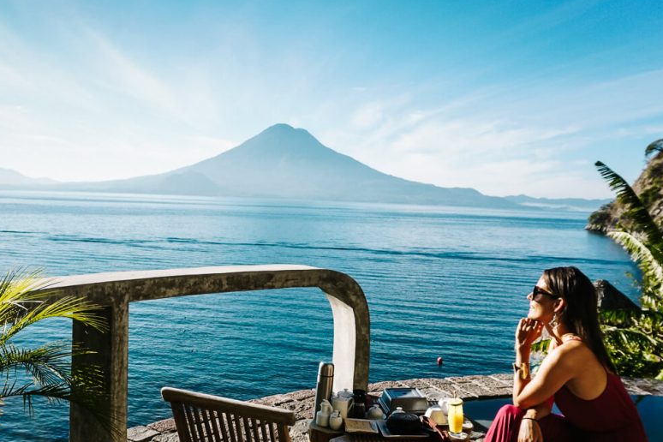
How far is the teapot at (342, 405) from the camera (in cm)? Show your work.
Edge pixels: (344, 389), (344, 418)
Real size across the view ≈ 20.9 cm
Apparent size = 418 - 389 = 29 px
Focal length ≈ 540 px
Depth = focal length · real size / apparent size = 540 · 20.9 / 29 = 389.2 cm
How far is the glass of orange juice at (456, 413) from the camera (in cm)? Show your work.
Edge pixels: (455, 398), (456, 433)
Real size across the view ≈ 24.6 cm
Apparent size = √((456 - 455)² + (433 - 398)²) = 35 px
Depth = focal length · real size / apparent size = 540 · 24.6 / 35 = 379.5 cm
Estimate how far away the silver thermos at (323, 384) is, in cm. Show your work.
Edge pixels: (321, 362), (317, 412)
Real size across the view ≈ 38.4 cm
Apparent size = √((321 - 317)² + (412 - 362)²) = 50 px
Depth = focal length · real size / apparent size = 540 · 38.4 / 50 = 414.7 cm
